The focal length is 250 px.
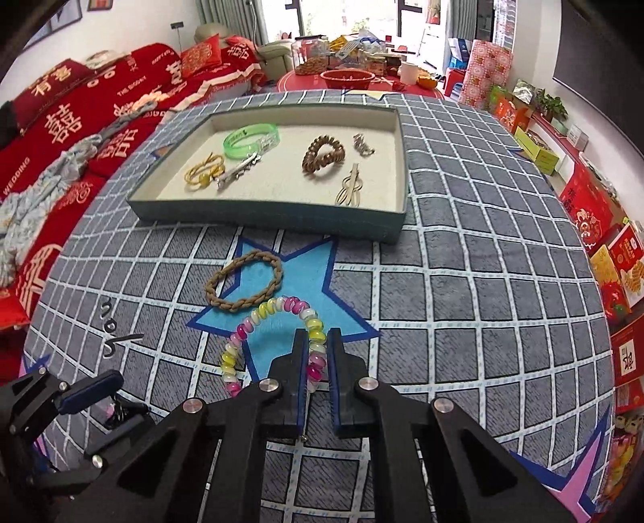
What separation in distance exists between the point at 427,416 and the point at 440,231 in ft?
0.546

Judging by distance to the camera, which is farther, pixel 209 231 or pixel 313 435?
pixel 209 231

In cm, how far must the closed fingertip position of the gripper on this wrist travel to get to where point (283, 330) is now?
3.9

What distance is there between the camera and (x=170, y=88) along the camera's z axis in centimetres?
123.1

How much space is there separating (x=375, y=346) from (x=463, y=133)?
0.355 metres

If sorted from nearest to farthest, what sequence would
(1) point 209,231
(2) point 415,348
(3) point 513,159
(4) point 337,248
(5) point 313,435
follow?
(5) point 313,435
(2) point 415,348
(4) point 337,248
(1) point 209,231
(3) point 513,159

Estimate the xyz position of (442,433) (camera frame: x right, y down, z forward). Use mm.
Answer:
(36, 45, 53)

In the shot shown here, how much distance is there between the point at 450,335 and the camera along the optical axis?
0.146 meters

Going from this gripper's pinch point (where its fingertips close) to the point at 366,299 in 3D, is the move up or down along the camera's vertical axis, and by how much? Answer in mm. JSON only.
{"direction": "up", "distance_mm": 20}

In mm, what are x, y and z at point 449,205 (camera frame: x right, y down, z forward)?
(128, -66, 205)

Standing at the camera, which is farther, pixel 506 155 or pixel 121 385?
pixel 506 155

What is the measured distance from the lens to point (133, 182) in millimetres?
300

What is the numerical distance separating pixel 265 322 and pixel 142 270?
146 mm

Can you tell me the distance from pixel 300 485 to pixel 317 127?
1.235 feet

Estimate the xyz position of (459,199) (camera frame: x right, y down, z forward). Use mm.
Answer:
(144, -75, 210)

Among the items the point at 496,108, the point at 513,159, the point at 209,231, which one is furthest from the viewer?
the point at 496,108

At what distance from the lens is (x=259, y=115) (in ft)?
1.000

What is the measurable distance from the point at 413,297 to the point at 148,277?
0.228 m

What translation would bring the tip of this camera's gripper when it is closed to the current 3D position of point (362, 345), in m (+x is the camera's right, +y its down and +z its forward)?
(0.029, 0.008, 0.022)

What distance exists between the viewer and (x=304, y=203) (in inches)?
6.70

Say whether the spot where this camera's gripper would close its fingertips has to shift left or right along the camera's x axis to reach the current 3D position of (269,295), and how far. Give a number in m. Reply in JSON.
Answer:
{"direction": "left", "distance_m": 0.033}

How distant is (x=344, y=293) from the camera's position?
6.72 inches

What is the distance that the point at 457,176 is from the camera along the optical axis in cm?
22.9

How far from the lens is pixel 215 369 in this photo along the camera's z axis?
149 millimetres

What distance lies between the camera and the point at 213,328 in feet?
0.542

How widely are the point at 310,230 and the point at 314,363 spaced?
0.110 meters

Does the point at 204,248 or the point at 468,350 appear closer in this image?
the point at 468,350
